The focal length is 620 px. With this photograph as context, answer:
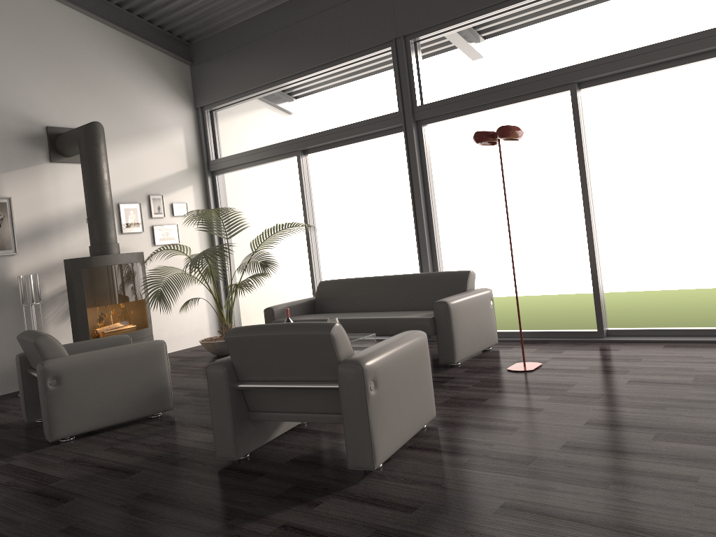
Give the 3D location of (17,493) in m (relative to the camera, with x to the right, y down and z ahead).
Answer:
(-1.73, 1.27, 3.16)

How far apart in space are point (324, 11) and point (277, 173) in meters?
3.06

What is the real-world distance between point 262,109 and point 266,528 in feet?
24.6

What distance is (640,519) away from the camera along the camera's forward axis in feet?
7.10

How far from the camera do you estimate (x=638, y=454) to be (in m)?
2.75

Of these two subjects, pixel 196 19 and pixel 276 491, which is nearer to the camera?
pixel 276 491

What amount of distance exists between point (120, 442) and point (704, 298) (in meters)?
6.20

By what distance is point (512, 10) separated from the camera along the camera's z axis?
5.67 m

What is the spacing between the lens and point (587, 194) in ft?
17.4

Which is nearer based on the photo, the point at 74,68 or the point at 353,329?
the point at 353,329

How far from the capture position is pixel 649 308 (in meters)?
6.69

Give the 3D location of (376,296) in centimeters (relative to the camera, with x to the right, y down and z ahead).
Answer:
(18, 50, 604)

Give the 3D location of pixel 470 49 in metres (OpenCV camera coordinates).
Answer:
(1.36, -2.35, 7.49)

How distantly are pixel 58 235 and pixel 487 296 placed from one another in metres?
4.50

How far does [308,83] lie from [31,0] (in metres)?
3.75

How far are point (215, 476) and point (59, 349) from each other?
1736 millimetres

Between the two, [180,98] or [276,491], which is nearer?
[276,491]

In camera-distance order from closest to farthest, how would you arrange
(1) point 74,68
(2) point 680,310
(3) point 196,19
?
(2) point 680,310
(1) point 74,68
(3) point 196,19

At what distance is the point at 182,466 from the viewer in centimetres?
330

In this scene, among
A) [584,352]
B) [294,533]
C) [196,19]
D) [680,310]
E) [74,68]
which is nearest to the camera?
[294,533]

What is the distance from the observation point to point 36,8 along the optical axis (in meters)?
6.60

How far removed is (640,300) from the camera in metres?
7.38

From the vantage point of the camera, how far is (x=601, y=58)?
16.7ft
